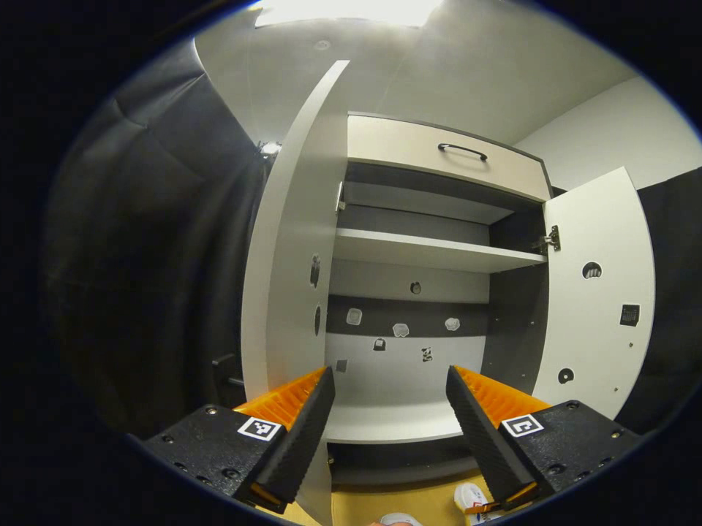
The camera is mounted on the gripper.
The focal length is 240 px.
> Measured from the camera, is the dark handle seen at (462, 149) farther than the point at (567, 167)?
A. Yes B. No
B
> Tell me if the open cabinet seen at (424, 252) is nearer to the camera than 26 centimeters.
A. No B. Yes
A
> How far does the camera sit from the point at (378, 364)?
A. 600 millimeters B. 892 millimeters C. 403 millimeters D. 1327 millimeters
A
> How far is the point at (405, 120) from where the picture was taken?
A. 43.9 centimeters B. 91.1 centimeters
A
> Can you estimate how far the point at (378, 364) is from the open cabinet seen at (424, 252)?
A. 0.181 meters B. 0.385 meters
B
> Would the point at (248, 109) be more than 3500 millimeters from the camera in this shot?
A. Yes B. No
B
